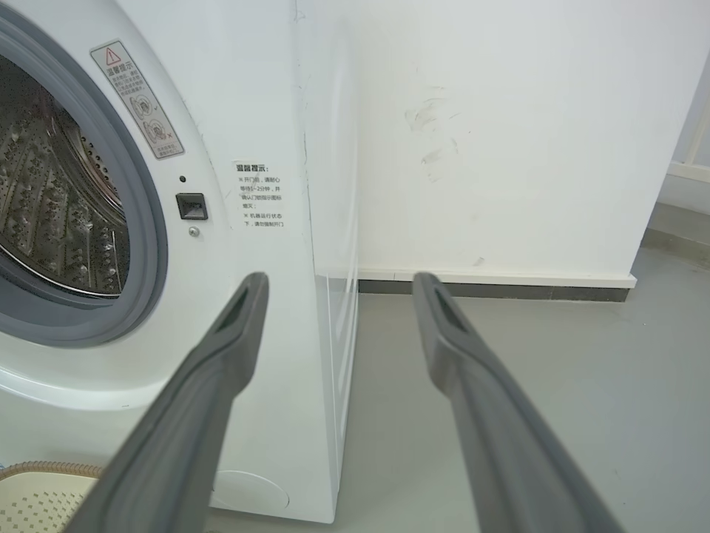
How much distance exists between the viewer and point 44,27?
22.9 cm

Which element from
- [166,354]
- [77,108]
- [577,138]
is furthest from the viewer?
[577,138]

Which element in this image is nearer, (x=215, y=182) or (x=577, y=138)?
(x=215, y=182)

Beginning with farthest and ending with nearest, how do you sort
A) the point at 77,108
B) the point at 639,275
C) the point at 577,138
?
the point at 639,275
the point at 577,138
the point at 77,108

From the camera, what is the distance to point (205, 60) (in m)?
0.216

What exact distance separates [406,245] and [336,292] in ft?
1.885

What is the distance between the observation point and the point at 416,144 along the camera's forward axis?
2.754 feet

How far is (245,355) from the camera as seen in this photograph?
0.087m

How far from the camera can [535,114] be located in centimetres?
78.7

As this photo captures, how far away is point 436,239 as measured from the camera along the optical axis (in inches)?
37.47

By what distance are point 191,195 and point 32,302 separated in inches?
12.28

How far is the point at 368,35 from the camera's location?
29.07 inches

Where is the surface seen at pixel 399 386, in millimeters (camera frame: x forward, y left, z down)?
(754, -89, 243)

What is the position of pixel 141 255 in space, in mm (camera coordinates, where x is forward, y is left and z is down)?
(315, 190, -10)

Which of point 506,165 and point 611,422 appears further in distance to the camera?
point 506,165

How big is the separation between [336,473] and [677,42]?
98.1 centimetres

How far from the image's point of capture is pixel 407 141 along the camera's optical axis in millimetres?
838

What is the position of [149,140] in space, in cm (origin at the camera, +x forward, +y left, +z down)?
(26.5, 15.5, -9.5)

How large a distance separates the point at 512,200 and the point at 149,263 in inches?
31.73

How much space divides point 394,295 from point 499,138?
47.1cm

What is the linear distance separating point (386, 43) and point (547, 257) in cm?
63.9

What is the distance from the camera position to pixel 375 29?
0.734 m

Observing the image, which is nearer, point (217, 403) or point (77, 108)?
point (217, 403)
